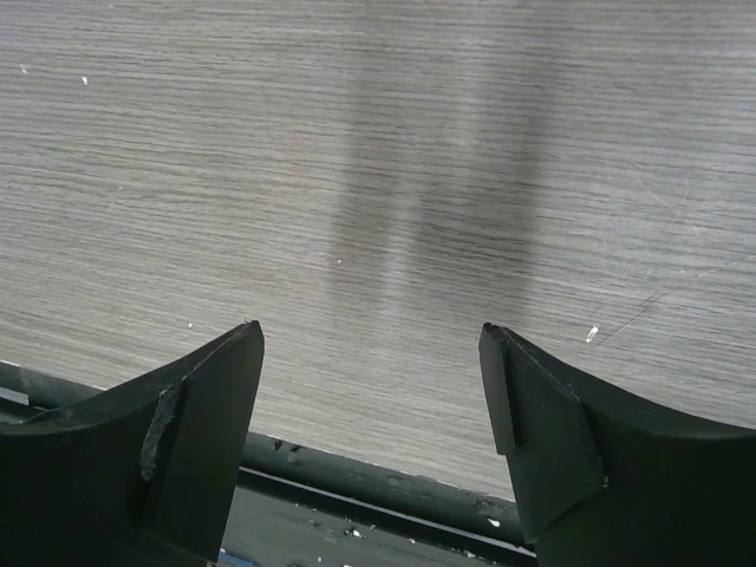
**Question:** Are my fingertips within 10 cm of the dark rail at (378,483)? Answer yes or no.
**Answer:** no

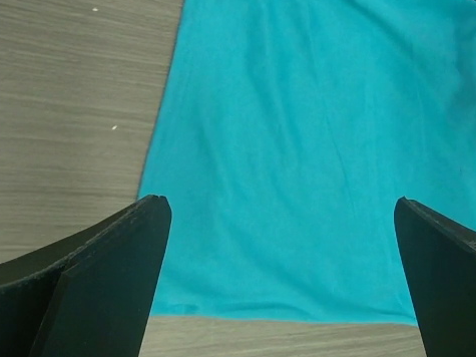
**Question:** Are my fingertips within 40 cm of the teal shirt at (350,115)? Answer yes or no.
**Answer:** yes

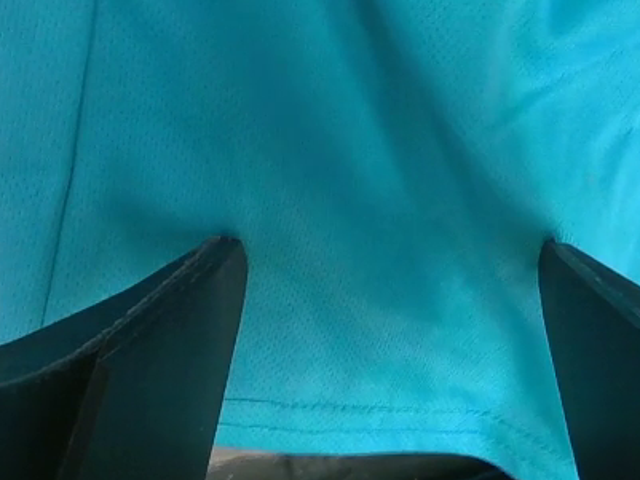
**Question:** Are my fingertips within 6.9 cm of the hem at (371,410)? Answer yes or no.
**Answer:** yes

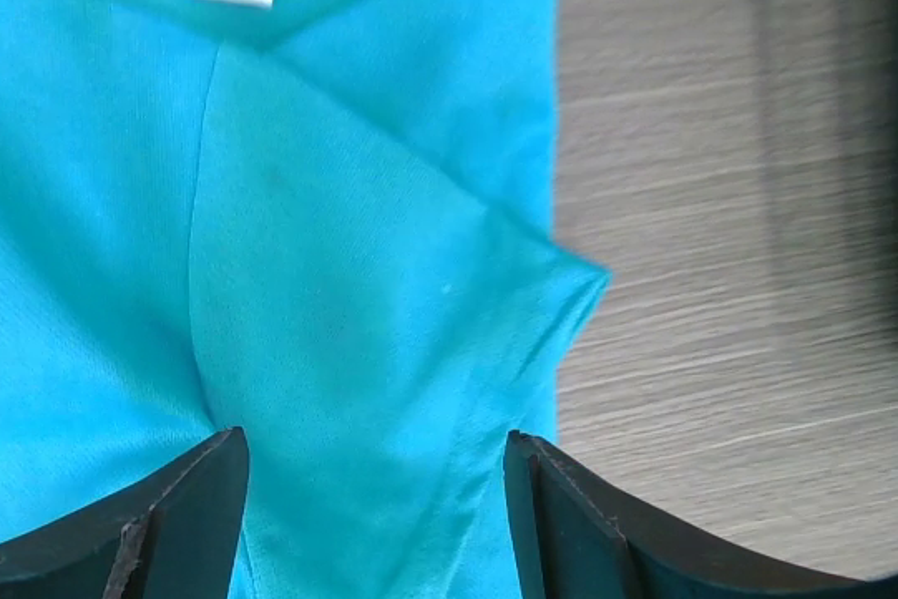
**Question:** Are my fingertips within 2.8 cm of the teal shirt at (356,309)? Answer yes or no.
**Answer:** no

